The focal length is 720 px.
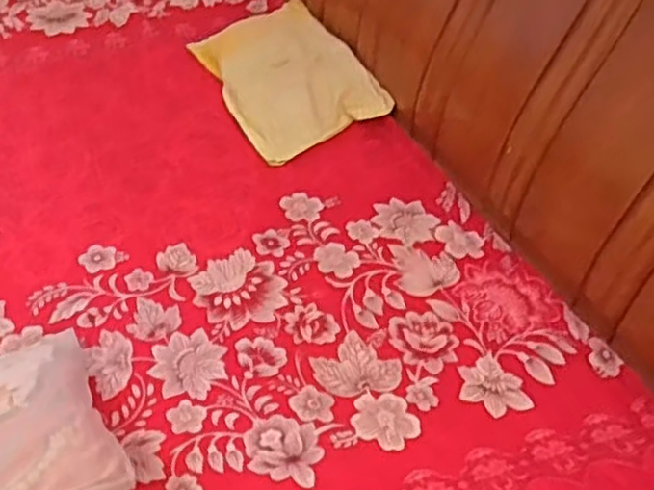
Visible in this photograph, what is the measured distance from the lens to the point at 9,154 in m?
1.03

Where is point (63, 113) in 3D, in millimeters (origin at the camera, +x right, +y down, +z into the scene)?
(-428, -214, 1128)

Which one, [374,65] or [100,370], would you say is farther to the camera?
[374,65]

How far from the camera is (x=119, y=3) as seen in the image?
1.37 metres

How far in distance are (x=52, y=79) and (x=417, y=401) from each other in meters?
0.82

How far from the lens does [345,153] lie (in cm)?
113.8

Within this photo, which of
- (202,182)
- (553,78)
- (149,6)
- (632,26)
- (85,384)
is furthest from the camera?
(149,6)

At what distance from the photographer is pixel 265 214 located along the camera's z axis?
1.01 m

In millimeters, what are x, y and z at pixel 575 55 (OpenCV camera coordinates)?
(278, -215, 867)

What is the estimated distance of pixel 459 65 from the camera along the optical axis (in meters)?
1.01

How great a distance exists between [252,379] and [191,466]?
0.412ft

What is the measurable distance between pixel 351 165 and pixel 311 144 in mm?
69

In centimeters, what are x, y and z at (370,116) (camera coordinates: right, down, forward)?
(6.5, -20.5, 116.8)

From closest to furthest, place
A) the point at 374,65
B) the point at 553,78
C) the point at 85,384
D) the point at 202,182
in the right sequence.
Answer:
the point at 85,384
the point at 553,78
the point at 202,182
the point at 374,65

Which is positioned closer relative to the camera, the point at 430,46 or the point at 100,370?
the point at 100,370

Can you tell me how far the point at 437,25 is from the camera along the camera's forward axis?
106.2cm

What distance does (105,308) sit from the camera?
0.85 metres

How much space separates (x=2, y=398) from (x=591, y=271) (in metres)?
0.67

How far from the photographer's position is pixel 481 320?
2.993ft

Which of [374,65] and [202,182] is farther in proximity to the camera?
[374,65]

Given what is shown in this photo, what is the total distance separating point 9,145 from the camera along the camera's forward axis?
41.14 inches

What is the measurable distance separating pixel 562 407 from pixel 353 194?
16.13 inches

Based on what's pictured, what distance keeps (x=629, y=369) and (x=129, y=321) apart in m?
0.58
